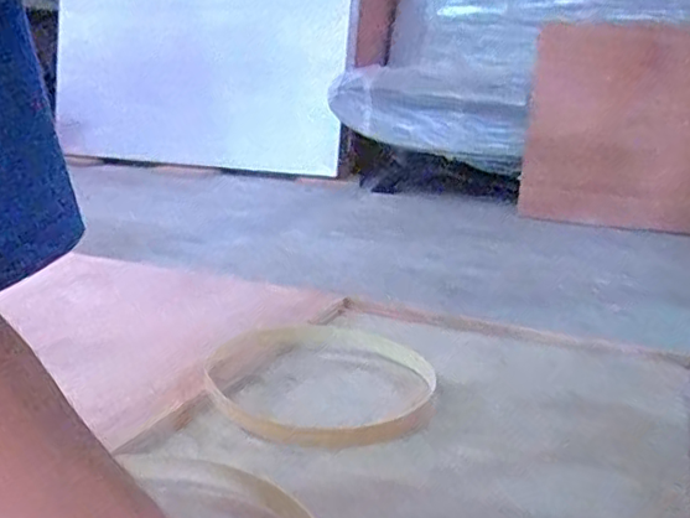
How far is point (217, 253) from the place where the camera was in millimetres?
1663

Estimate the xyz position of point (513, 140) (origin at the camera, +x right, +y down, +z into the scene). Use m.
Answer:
(0.599, -0.421, 2.494)

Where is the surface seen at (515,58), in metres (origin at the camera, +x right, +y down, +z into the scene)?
(0.666, -0.780, 2.734)

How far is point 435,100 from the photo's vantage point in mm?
2681

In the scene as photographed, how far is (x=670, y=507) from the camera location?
59.0 centimetres

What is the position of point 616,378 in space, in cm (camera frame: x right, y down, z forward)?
(33.5, 14.8, 86.7)

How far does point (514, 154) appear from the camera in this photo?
251.7 cm

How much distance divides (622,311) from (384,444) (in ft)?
3.066

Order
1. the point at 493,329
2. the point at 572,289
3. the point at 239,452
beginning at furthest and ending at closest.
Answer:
the point at 572,289
the point at 493,329
the point at 239,452

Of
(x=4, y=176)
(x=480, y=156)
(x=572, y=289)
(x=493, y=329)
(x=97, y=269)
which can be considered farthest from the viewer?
(x=480, y=156)

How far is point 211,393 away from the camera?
71.8 cm

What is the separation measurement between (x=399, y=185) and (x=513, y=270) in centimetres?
115.3

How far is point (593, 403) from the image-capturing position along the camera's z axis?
80.6 centimetres

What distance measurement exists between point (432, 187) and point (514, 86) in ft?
1.533

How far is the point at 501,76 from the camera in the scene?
263.3 centimetres

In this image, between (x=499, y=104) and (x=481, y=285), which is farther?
(x=499, y=104)

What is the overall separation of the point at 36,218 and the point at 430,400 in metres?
0.549

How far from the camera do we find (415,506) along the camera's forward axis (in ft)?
1.897

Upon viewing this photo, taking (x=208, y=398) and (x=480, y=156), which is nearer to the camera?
(x=208, y=398)

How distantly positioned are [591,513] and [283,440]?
27.8cm

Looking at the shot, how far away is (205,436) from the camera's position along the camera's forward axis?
26.80 inches

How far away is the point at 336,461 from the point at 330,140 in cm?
240.5

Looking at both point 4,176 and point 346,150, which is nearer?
point 4,176
